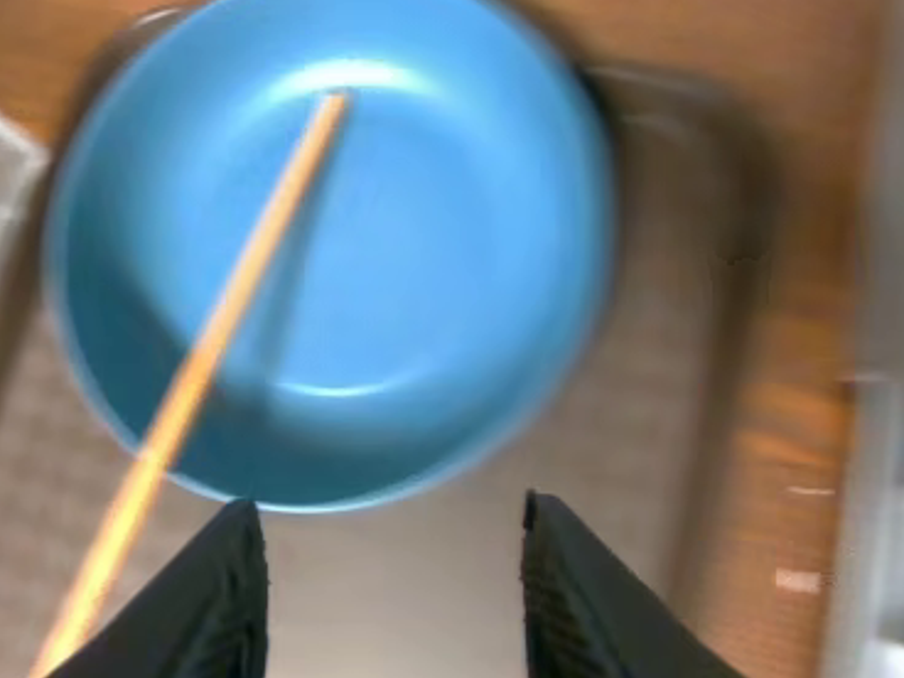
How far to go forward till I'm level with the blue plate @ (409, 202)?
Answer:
23.5 cm ahead.
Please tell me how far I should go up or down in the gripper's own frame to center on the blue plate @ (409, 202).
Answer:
Move the gripper 3.8 cm down.
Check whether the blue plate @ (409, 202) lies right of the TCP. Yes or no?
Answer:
yes
